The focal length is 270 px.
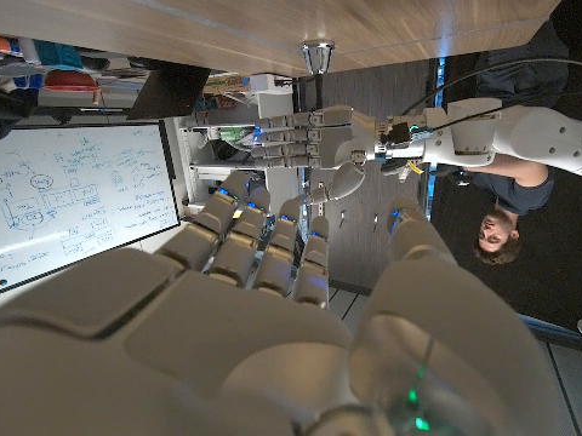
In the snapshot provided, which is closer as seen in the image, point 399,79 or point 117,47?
point 117,47

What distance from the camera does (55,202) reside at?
1802mm

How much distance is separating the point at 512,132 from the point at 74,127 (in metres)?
2.238

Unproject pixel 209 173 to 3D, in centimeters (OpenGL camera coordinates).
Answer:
(-71.5, 36.4, -251.8)

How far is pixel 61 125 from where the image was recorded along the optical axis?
1775mm

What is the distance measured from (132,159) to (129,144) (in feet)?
0.311

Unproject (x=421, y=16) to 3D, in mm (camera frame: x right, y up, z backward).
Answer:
(207, 293, -409)

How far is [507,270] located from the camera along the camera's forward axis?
1832mm

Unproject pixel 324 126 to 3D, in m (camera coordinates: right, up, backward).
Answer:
(0.055, 0.134, -0.425)

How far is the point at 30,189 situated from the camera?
1713 millimetres

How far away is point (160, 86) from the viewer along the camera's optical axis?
87.9 centimetres

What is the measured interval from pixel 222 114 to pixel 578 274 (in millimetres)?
2858

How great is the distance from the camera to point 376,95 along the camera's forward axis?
1.993m

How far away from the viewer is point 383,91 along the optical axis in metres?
1.960

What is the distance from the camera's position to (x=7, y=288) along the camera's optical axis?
1712mm

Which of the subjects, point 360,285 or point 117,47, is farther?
point 360,285

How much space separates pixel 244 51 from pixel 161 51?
160 millimetres

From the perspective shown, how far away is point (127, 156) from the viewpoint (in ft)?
6.829

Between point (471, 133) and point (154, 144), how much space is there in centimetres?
230.3

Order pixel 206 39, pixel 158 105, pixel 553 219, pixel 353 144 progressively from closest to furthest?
1. pixel 353 144
2. pixel 206 39
3. pixel 158 105
4. pixel 553 219

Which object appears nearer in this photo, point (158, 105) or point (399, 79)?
point (158, 105)

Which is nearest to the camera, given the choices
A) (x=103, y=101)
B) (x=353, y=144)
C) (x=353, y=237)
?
(x=353, y=144)

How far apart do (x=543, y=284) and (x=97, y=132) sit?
3.224m
